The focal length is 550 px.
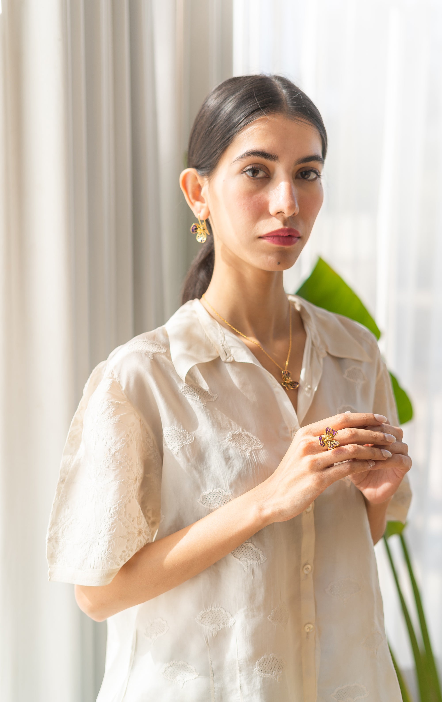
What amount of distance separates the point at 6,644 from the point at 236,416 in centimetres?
65

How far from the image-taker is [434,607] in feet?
6.03

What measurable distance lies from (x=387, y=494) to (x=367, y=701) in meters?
0.34

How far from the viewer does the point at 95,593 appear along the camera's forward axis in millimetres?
883

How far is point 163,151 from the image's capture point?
4.65ft

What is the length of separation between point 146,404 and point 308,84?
3.96ft

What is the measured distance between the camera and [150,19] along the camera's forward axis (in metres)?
1.35

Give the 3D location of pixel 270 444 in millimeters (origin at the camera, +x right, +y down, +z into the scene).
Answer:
(83, 158, 936)

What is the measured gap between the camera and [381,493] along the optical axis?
945mm

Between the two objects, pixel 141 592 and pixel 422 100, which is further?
pixel 422 100

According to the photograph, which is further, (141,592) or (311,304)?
(311,304)

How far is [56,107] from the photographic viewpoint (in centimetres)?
109

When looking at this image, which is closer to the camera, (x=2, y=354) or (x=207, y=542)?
(x=207, y=542)

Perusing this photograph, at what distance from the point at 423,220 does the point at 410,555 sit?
1.09m

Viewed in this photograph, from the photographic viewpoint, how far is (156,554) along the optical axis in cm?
87

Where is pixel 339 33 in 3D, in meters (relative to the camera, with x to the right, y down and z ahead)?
(0.35, -0.94, 1.65)

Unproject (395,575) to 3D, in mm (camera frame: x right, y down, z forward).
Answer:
(454, 584, 1444)

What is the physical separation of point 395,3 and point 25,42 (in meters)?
1.15

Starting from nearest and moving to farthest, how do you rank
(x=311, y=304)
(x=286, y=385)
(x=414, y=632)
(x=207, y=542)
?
(x=207, y=542)
(x=286, y=385)
(x=311, y=304)
(x=414, y=632)

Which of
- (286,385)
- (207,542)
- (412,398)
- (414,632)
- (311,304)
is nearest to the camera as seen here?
(207,542)

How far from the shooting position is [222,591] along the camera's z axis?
2.90 feet

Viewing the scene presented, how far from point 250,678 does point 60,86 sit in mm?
1103

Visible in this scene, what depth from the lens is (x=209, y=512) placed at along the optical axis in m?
0.90
